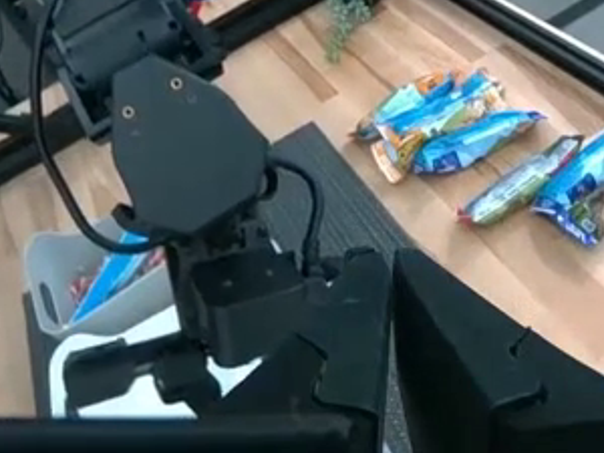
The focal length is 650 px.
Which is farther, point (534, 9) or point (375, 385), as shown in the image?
point (534, 9)

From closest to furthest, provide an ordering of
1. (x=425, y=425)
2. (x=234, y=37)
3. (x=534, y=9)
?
1. (x=425, y=425)
2. (x=234, y=37)
3. (x=534, y=9)

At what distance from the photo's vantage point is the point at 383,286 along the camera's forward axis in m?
0.089

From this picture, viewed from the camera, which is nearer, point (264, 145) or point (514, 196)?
point (264, 145)

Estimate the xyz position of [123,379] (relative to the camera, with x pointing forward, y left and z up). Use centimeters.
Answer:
(33.8, 8.8, -7.5)

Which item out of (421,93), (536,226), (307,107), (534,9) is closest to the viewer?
(536,226)

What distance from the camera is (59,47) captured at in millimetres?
336

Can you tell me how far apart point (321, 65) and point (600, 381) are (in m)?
0.753

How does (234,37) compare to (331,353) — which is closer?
(331,353)

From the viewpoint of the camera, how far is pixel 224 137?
27.9 centimetres

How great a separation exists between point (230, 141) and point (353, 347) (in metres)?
0.216

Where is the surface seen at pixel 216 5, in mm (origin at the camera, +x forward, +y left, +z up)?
(968, 127, 333)

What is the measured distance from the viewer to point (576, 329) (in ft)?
1.523

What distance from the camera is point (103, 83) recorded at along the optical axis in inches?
13.12

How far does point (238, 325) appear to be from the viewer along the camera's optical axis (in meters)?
0.299

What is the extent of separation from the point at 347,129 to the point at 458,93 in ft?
0.403

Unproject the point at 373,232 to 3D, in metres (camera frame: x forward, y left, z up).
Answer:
(0.589, -0.065, -0.004)

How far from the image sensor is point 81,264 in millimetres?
658

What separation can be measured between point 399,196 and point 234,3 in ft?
1.601

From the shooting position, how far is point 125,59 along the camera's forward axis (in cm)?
33.5

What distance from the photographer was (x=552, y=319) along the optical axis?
47.6 cm

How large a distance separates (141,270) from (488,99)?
36.1 centimetres

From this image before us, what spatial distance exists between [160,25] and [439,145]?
12.86 inches
